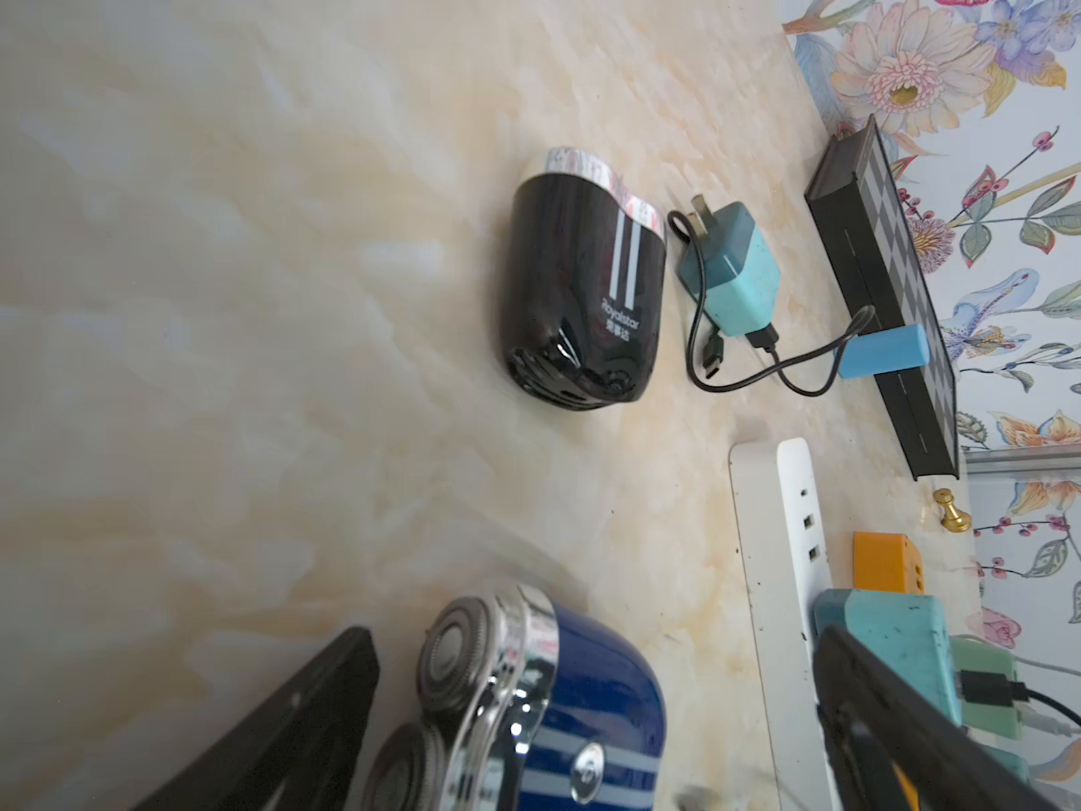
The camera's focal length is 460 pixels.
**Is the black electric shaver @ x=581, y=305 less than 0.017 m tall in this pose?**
no

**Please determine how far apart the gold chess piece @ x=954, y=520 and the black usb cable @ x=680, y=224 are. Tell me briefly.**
Around 0.540 m.

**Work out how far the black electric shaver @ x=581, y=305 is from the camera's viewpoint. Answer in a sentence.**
It's roughly 0.124 m from the lens.

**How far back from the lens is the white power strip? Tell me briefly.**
About 0.205 m from the camera.

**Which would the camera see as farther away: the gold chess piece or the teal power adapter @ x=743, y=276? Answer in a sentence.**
The gold chess piece is the farther one.

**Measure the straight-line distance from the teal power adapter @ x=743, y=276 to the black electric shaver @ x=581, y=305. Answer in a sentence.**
It comes to 0.109 m.

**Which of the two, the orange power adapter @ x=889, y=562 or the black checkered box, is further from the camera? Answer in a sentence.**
It would be the black checkered box.

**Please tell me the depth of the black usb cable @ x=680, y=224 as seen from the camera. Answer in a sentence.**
It's roughly 0.226 m from the lens.

